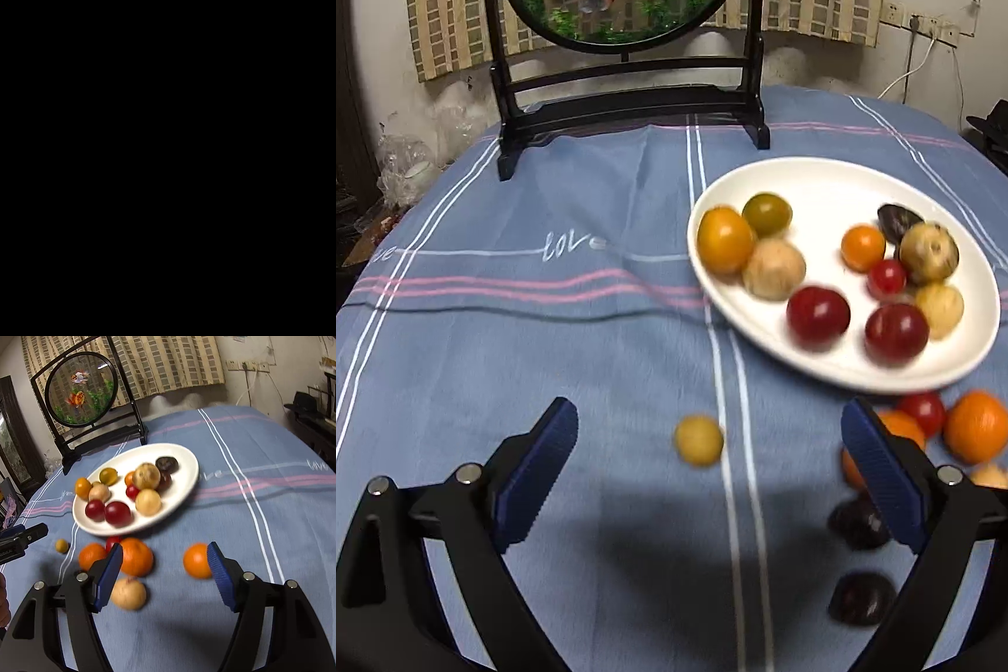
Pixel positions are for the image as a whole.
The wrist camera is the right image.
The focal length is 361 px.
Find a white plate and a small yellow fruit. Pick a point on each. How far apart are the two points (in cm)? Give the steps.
White plate: pixel (826, 169), depth ≈ 33.3 cm
Small yellow fruit: pixel (700, 441), depth ≈ 16.7 cm
Gap in the image plane ≈ 23.4 cm
Depth gap = 33.3 - 16.7 = 16.6 cm
Straight-line distance = sqrt(gap in the image plane^2 + depth gap^2) = sqrt(23.4^2 + 16.6^2) = 28.7 cm
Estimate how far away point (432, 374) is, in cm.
19.8
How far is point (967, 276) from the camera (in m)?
0.25
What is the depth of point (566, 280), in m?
0.26
